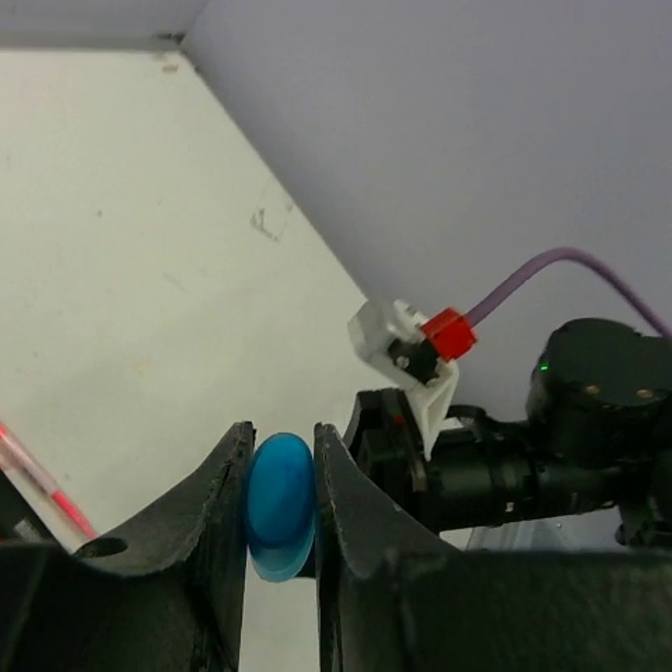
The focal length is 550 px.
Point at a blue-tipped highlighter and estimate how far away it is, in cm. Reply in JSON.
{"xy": [280, 489], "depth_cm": 11.6}
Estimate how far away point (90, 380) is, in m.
0.415
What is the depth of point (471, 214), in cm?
68.2
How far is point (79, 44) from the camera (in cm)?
59.6
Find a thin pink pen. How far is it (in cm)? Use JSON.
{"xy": [16, 448], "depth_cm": 35.1}
